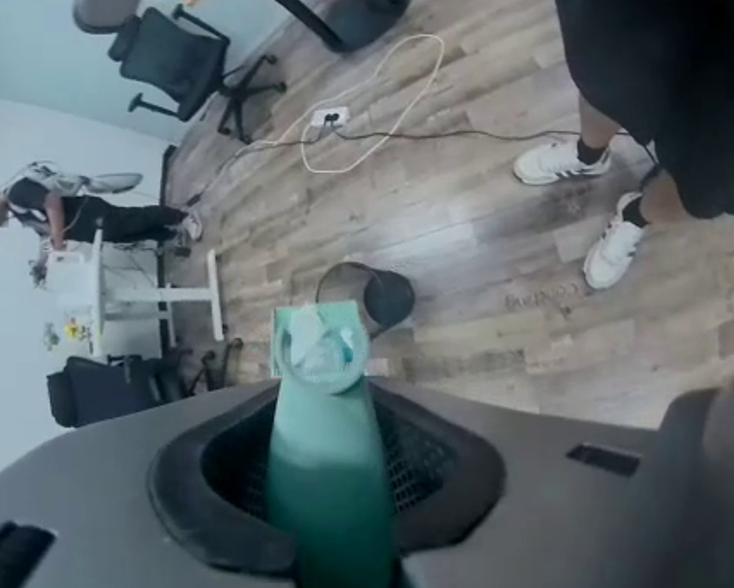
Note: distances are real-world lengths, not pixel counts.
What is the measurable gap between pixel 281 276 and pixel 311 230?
286 millimetres

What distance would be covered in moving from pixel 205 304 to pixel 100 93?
2188 mm

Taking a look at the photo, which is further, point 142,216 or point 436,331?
point 142,216

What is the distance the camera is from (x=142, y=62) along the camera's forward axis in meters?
0.876

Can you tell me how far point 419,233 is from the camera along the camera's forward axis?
884mm

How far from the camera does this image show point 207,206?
5.359ft

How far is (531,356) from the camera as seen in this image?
0.739 metres

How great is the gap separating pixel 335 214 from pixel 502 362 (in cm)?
81.8

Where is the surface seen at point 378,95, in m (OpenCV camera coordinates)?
(0.077, -0.834, 0.919)

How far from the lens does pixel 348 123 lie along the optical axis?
0.994 metres

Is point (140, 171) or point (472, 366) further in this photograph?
point (140, 171)

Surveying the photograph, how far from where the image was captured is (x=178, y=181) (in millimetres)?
1992

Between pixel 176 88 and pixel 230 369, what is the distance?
1952 mm

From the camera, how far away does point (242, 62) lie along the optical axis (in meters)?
1.432

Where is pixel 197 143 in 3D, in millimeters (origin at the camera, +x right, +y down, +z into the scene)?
(-1527, -1353, 1794)

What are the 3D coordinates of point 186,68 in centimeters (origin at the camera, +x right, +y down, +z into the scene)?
(-111.7, -143.9, 102.5)

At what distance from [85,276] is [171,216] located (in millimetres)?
882

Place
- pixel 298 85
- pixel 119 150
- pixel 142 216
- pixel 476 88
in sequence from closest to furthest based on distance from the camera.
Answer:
1. pixel 476 88
2. pixel 298 85
3. pixel 142 216
4. pixel 119 150

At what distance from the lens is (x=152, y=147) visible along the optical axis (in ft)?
6.388

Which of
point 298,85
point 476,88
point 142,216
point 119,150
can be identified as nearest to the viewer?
point 476,88

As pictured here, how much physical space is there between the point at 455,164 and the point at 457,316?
19.73 inches

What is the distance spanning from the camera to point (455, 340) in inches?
33.39

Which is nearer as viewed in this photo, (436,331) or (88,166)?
(436,331)
